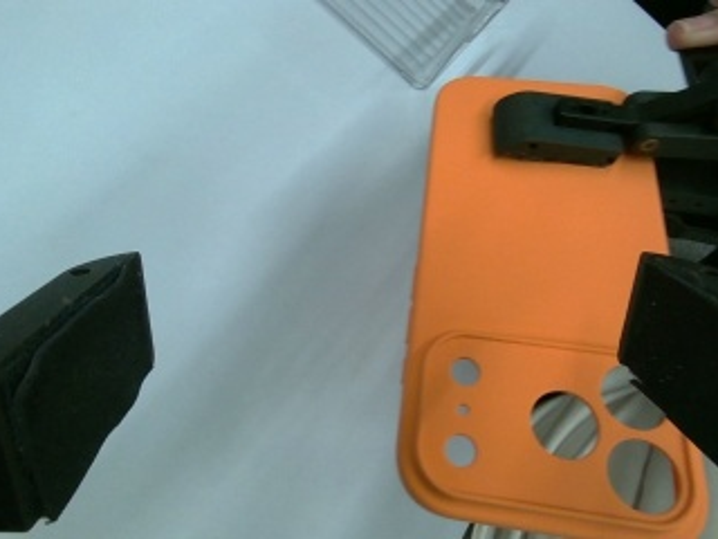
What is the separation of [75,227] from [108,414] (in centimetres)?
15.4

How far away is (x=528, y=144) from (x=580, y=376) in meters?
0.074

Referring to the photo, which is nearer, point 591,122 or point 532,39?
point 591,122

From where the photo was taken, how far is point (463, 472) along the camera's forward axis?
117mm

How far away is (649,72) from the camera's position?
1.276ft

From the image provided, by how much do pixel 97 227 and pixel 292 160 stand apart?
0.098 meters

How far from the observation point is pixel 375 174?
0.268 m

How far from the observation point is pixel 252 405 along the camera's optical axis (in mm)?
209

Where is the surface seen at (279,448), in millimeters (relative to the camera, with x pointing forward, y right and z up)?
(207, -34, -76)

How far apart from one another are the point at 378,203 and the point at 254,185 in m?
0.066

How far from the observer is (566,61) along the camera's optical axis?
0.356 meters

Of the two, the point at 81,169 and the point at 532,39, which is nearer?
the point at 81,169

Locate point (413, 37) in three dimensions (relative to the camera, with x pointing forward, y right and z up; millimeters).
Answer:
(307, 35, 147)

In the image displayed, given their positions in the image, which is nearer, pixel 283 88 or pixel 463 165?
pixel 463 165

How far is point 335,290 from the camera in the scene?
0.238 m

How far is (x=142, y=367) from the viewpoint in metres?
0.091

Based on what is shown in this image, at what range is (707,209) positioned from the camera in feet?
0.591

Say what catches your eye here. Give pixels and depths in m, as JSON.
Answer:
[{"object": "case", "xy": [539, 293], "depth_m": 0.140}]
